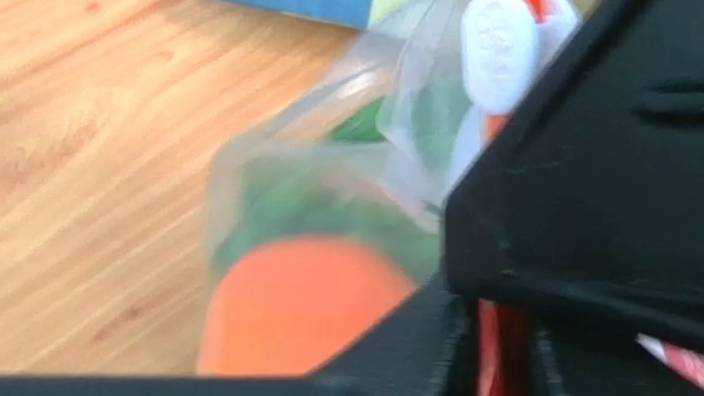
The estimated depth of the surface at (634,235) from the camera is 8cm.
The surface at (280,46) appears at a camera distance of 46cm.
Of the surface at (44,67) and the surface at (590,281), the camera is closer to the surface at (590,281).
